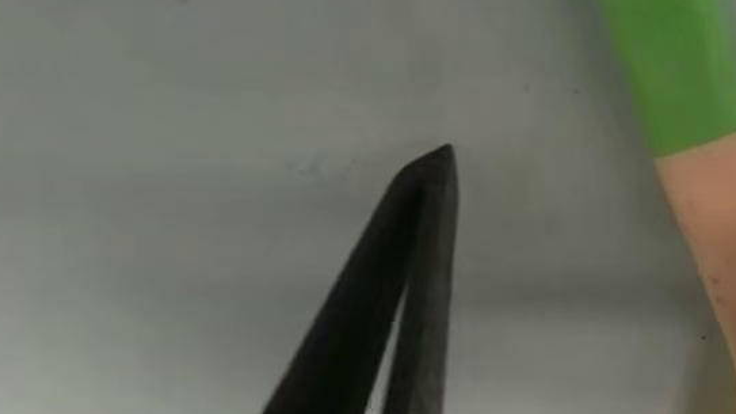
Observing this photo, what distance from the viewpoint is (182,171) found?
0.138m

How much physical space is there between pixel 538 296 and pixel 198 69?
6.0 cm

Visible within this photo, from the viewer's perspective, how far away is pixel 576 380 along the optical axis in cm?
13.4

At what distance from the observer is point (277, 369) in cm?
14.5

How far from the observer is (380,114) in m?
0.128

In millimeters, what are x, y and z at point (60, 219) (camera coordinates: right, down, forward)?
(-46, 2, 145)

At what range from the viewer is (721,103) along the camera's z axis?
10.5 cm

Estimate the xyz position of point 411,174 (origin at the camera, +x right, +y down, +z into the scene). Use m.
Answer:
(0.007, -0.005, 0.125)

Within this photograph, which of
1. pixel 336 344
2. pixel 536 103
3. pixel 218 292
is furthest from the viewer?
pixel 218 292

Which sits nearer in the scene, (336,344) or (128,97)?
(336,344)

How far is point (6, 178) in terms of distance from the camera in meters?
0.145

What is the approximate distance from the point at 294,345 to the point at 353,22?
52 millimetres

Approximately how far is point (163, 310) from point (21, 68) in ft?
0.135

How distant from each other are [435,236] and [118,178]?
0.052 metres

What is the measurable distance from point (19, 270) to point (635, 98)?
100 millimetres

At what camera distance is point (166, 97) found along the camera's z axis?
0.135 m

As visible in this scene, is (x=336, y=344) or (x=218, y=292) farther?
(x=218, y=292)

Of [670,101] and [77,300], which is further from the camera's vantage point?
[77,300]

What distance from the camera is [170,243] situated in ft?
0.468

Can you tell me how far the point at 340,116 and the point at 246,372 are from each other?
4.6cm

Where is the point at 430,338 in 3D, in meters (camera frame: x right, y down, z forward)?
(0.008, 0.017, 0.110)

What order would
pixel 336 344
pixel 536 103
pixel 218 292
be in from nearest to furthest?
pixel 336 344 < pixel 536 103 < pixel 218 292

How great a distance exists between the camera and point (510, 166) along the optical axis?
12.6 cm
